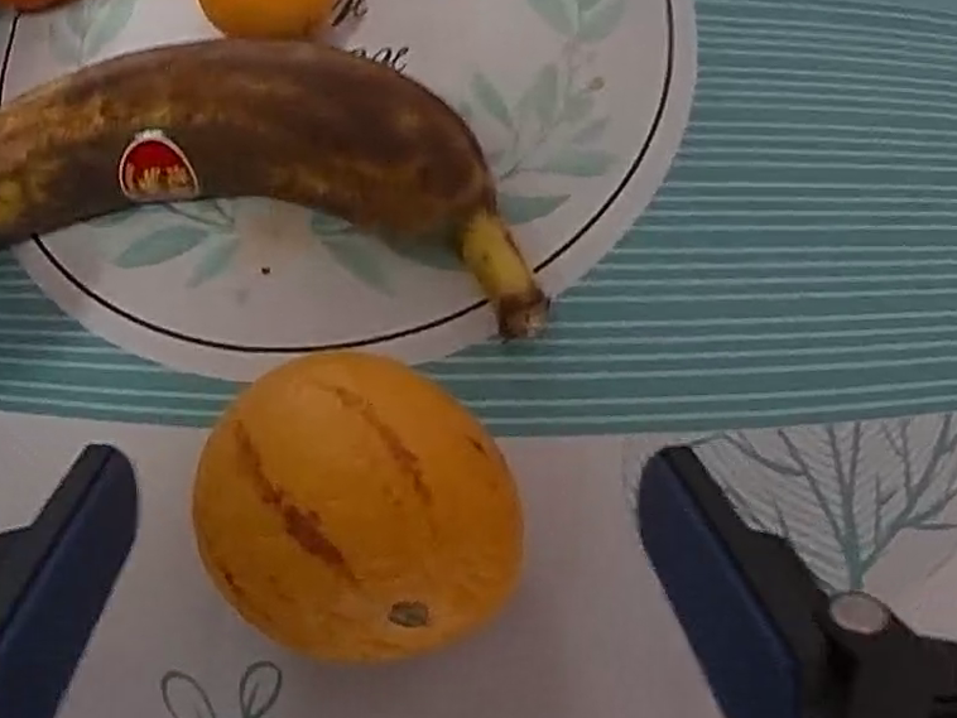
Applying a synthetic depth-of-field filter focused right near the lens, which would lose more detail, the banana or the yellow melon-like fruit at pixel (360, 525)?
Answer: the banana
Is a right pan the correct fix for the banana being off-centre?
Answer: no
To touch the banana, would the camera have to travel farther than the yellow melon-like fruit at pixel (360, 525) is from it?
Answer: yes
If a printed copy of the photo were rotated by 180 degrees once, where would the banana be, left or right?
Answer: right
